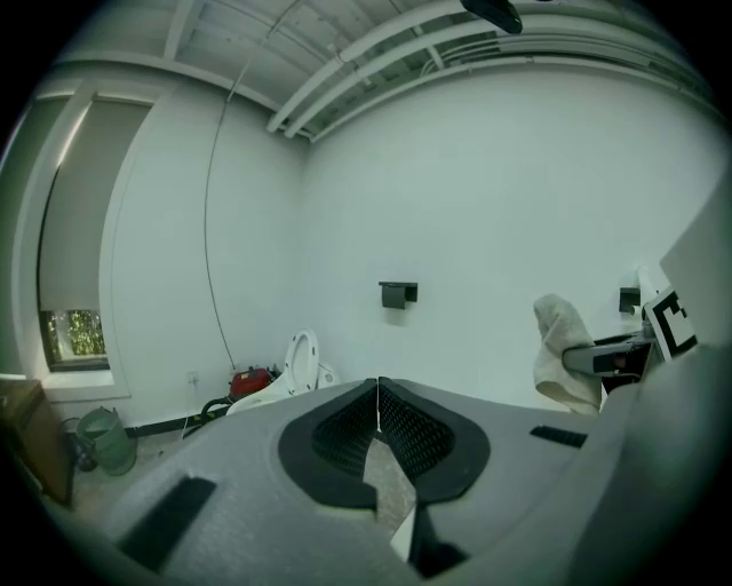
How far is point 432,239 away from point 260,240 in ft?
4.18

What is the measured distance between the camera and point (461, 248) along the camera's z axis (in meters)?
0.73

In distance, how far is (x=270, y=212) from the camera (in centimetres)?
125.5

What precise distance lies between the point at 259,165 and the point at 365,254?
1242 millimetres

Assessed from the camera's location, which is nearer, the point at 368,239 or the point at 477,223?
the point at 477,223

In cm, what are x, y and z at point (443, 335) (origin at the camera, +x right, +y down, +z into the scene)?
(35.6, 20.9, 79.3)

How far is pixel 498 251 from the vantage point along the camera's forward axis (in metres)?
0.64

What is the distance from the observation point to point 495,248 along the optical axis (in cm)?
64.4

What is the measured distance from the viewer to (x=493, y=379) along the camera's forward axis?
653 millimetres

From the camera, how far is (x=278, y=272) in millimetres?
1356

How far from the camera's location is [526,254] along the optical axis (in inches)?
22.36

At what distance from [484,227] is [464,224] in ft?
0.29

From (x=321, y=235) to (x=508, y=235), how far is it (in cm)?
118.8

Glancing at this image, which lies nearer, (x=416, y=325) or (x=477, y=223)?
(x=477, y=223)

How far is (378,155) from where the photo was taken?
963 millimetres

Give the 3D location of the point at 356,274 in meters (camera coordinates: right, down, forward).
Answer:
(-0.088, -0.121, 1.081)

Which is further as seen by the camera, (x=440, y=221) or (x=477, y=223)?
(x=440, y=221)
